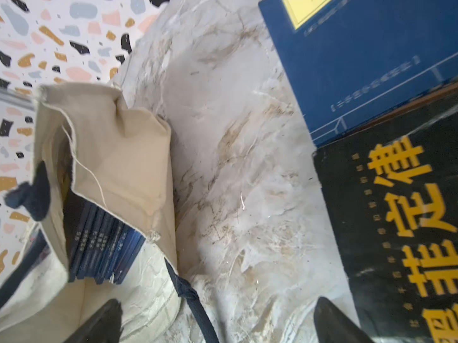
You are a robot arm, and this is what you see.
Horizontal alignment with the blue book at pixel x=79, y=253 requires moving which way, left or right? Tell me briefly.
The answer is left.
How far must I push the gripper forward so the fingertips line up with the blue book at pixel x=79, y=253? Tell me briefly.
About 178 mm along the axis.
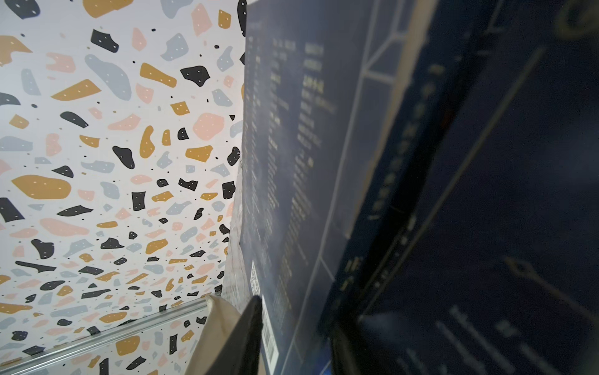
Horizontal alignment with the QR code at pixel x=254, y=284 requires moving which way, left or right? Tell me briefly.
The answer is left.
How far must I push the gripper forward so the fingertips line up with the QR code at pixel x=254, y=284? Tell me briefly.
About 48 mm along the axis.
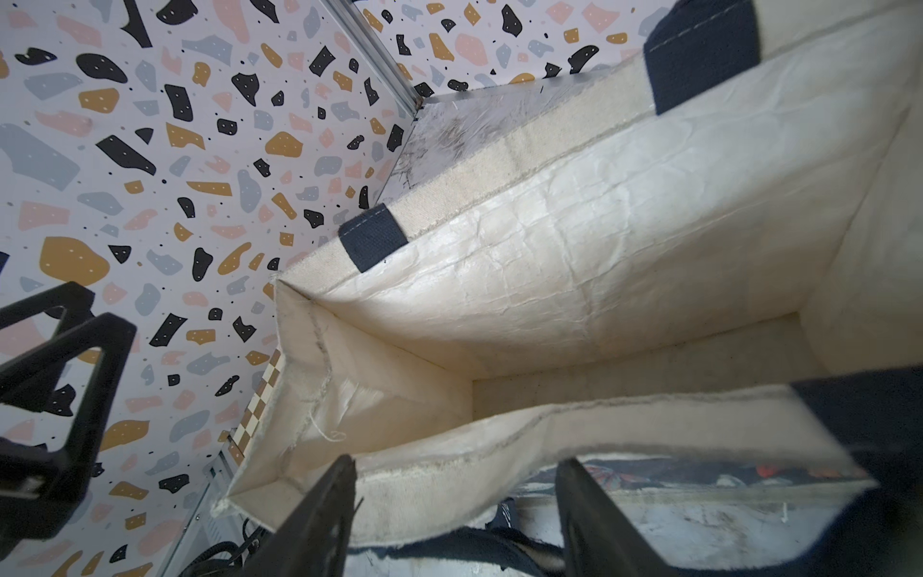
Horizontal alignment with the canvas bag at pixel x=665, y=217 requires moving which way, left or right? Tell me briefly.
The answer is right.
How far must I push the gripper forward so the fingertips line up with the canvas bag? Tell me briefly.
About 114 mm along the axis.
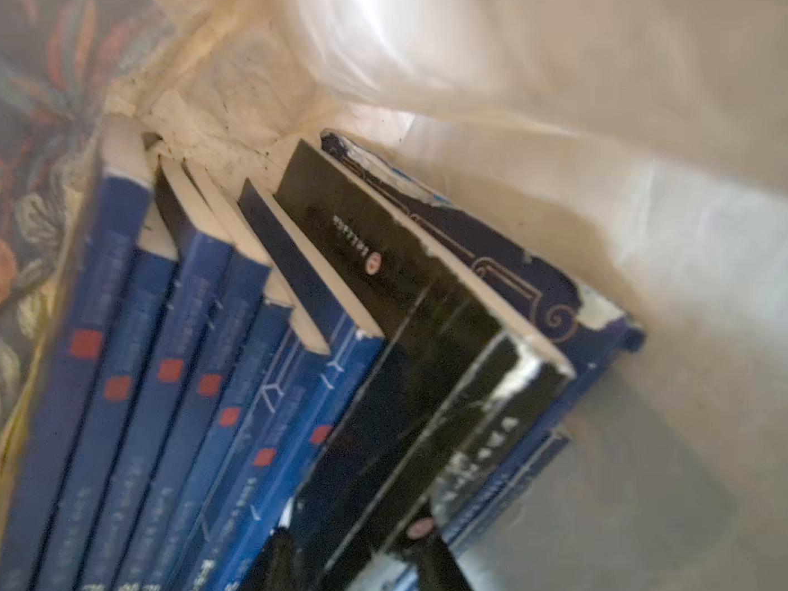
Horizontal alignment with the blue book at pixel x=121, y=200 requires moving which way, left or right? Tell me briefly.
The answer is left.
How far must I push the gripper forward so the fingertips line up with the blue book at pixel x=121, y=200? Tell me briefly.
About 16 mm along the axis.
